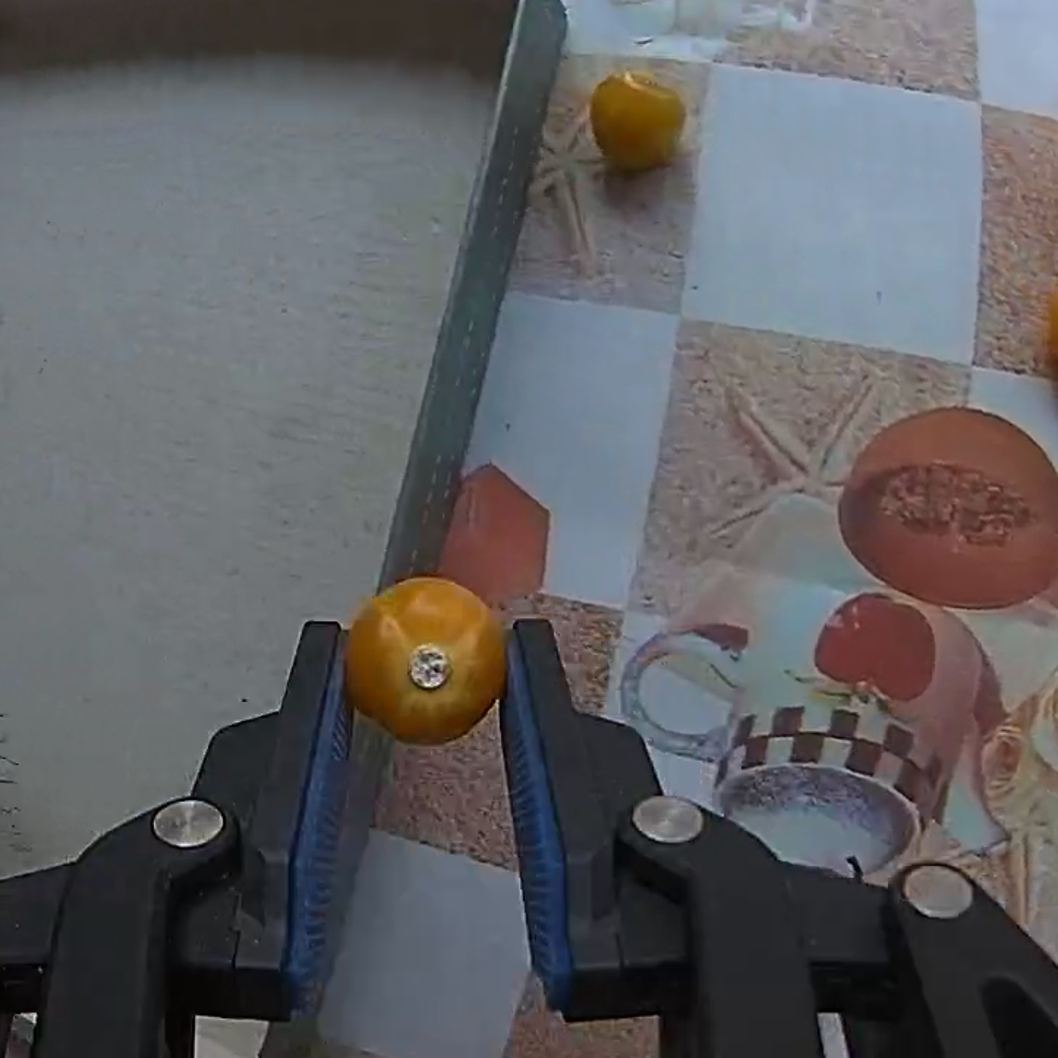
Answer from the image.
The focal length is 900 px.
### Width of the yellow tomato seen at <422, 644> please. Measure in cm.
1.9 cm

